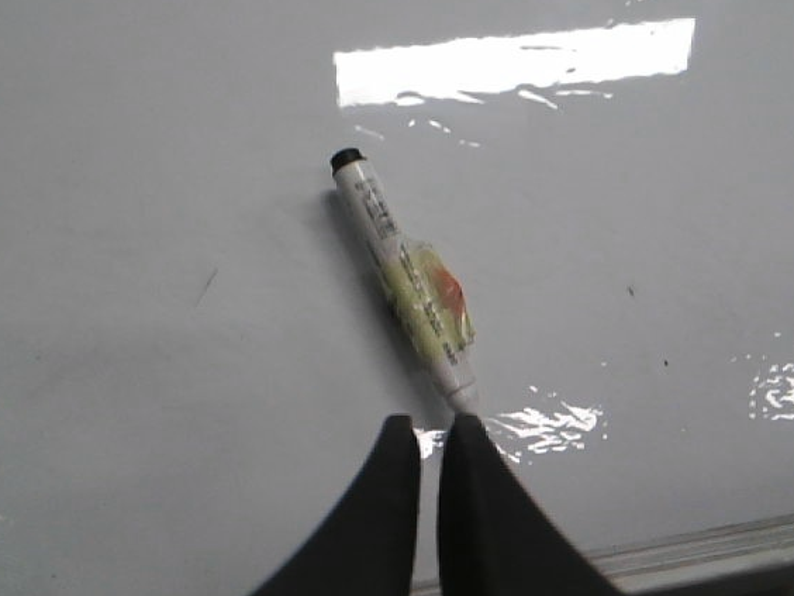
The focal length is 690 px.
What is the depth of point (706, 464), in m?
0.294
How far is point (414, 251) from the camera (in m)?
0.274
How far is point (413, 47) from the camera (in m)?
0.314
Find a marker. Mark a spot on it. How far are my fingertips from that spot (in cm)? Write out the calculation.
Where the fingertips would meet: at (430, 465), depth ≈ 11.6 cm
Marker: at (424, 292), depth ≈ 26.8 cm
Forward = object depth - fingertip depth = 26.8 - 11.6 = 15.2 cm
Right of the fingertips ≈ -0.3 cm
Down from the fingertips ≈ -2.4 cm
Distance = √(forward² + right² + down²) = √(15.2² + (-0.3)² + (-2.4)²) = 15.4 cm
